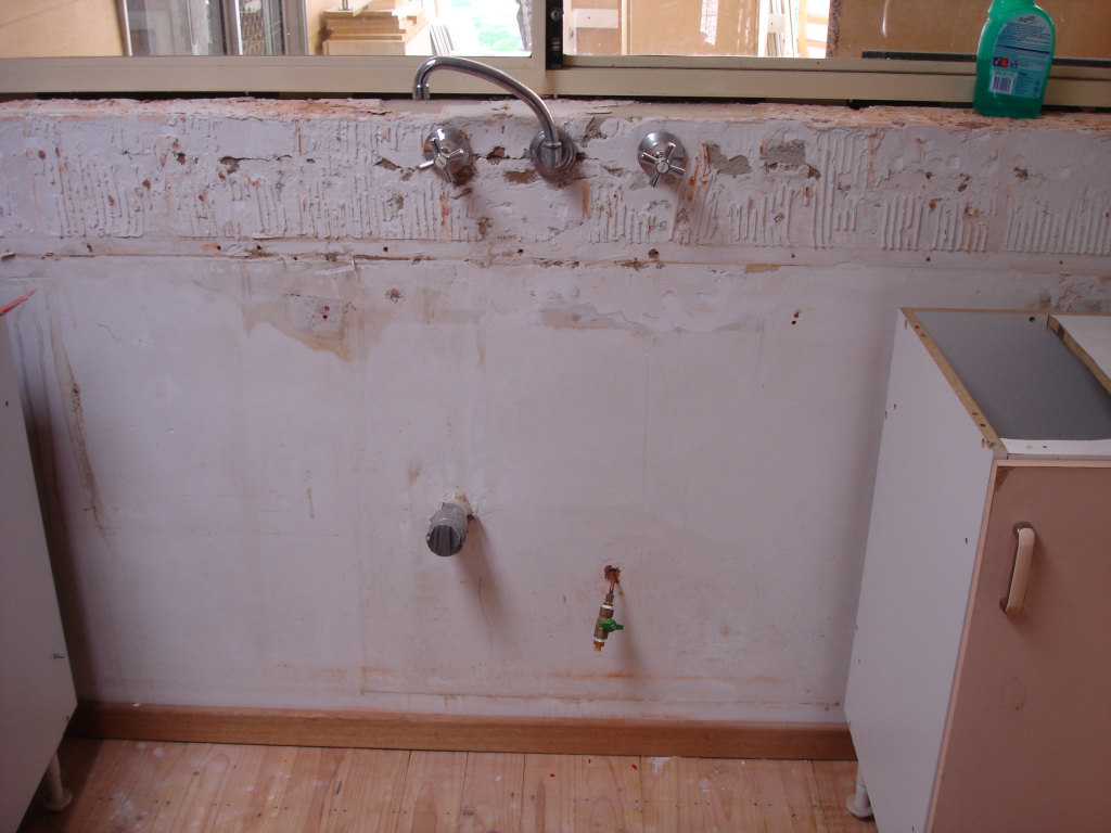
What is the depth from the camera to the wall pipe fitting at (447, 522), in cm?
138.8
